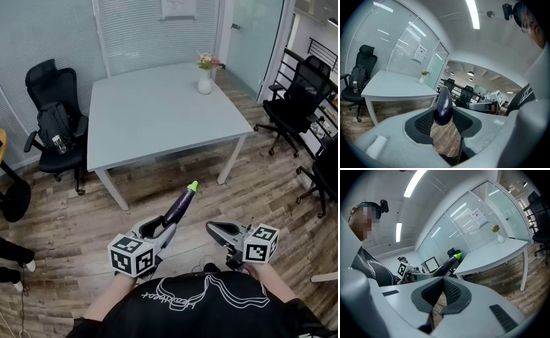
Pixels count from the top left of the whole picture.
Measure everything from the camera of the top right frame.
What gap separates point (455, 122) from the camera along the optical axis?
0.086 m

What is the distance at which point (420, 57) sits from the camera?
135.1cm

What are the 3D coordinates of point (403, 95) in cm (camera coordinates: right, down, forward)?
(-42.9, 11.8, 41.5)

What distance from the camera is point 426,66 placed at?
66.57 inches

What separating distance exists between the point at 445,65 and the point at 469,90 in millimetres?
1751

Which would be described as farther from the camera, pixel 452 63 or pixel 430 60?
pixel 452 63

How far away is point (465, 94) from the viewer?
1.848 meters

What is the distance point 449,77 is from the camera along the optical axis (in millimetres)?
6213

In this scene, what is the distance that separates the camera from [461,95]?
6.195 feet

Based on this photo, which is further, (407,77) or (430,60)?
(430,60)

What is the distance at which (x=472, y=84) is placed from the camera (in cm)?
580.7

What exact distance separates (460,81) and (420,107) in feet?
17.563

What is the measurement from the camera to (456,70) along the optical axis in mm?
5829

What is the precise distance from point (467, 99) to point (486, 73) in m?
5.459

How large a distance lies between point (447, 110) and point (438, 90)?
6.756ft

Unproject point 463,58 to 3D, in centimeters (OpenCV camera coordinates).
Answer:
(93.7, -127.6, 228.1)

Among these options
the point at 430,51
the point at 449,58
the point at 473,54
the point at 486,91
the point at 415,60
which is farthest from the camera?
the point at 486,91
